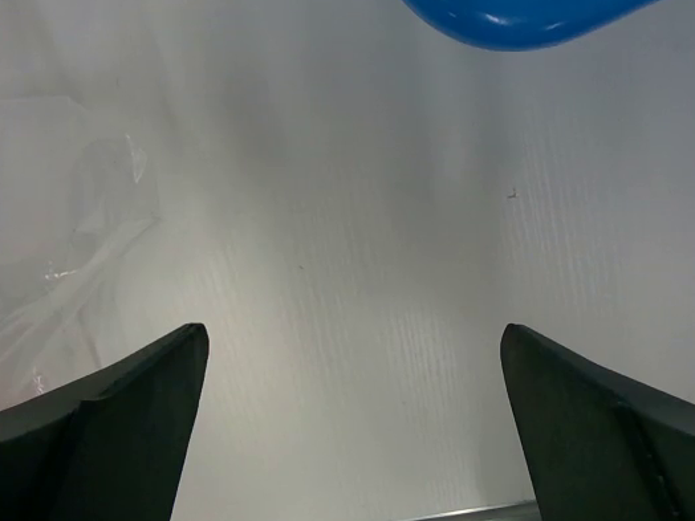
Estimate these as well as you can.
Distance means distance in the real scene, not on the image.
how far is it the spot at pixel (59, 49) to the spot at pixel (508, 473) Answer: Around 33.9 cm.
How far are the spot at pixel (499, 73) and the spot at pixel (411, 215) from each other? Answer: approx 8.1 cm
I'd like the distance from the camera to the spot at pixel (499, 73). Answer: I'd estimate 25.3 cm.
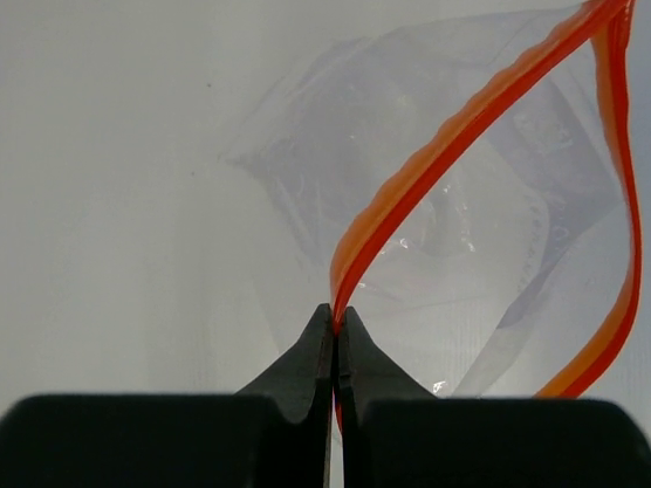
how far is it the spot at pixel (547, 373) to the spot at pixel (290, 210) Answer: Around 28.6 cm.
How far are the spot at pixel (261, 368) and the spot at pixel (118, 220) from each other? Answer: approx 22.0 cm
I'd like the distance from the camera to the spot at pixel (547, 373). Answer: I'd estimate 40.1 cm.
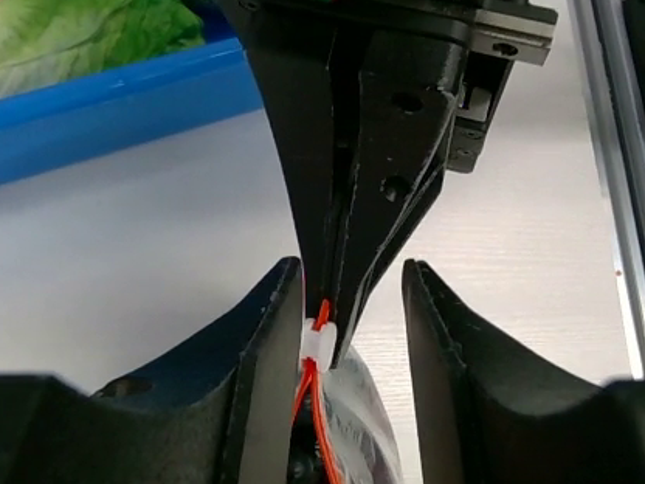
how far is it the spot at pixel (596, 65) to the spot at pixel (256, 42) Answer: Around 46.5 cm.
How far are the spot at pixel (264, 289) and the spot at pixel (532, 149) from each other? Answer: approx 40.6 cm
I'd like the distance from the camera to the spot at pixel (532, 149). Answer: I'd estimate 48.0 cm.
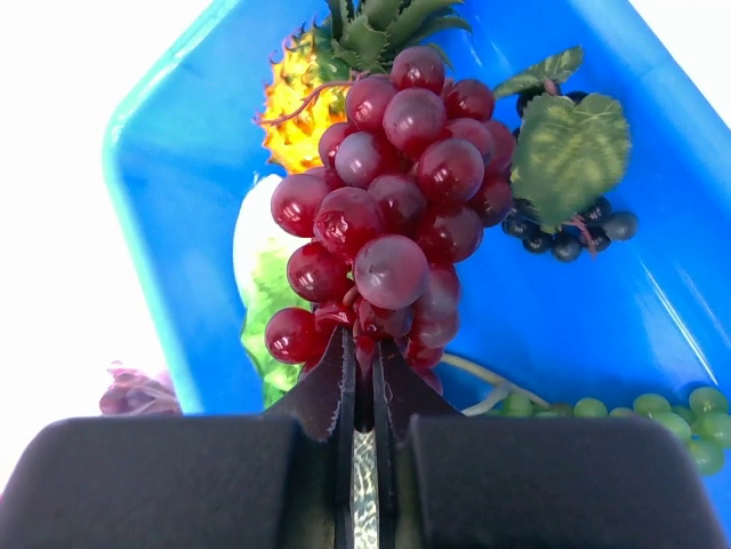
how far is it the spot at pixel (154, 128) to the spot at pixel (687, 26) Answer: Around 35.9 cm.
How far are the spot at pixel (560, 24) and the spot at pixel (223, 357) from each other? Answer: approx 27.4 cm
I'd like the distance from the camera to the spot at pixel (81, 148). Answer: I'd estimate 53.0 cm.
